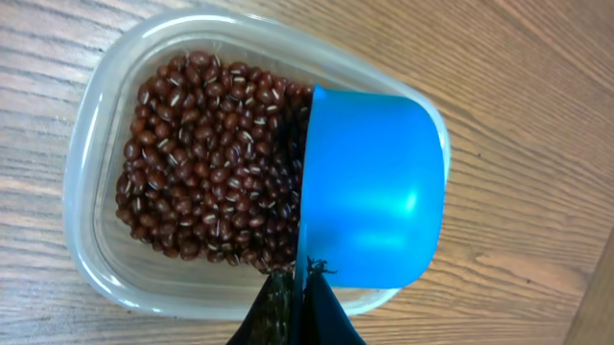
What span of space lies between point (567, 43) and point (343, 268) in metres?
0.33

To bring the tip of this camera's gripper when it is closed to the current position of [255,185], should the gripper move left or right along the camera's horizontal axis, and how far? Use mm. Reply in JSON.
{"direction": "left", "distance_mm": 23}

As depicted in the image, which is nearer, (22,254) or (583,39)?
(22,254)

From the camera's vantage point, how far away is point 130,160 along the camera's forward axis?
4.84 inches

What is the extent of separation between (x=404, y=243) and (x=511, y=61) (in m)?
0.24

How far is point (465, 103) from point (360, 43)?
0.364ft

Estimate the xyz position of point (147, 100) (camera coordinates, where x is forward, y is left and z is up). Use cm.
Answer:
(12.0, 6.1, 2.8)

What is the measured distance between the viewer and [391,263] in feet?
0.37

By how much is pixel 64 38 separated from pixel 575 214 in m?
0.50

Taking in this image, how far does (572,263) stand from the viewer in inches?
15.26

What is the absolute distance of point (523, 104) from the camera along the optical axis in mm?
283

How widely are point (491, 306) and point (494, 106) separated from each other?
21.9cm

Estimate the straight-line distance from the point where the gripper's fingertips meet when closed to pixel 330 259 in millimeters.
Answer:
22

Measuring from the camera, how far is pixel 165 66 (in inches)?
4.91

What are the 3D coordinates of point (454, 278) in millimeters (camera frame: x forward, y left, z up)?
(301, -145, -104)

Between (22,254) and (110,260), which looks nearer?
(110,260)

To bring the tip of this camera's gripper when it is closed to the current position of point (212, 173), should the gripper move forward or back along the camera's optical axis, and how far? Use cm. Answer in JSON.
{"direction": "forward", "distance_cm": 3.9}

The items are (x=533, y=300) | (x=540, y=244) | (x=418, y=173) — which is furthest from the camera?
(x=533, y=300)

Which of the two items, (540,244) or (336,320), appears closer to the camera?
(336,320)

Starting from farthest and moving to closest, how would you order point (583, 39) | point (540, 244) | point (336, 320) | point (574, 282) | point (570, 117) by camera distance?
1. point (574, 282)
2. point (540, 244)
3. point (570, 117)
4. point (583, 39)
5. point (336, 320)

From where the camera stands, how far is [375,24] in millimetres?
205

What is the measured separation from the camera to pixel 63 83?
147 mm

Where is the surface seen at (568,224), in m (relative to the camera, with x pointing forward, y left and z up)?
(0.363, -0.311, -0.063)

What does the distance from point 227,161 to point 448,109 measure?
190 millimetres

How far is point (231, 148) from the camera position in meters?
0.14

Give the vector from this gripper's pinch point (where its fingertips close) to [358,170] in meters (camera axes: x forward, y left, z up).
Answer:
(0.015, -0.019, 0.035)

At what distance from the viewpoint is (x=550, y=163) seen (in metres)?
0.32
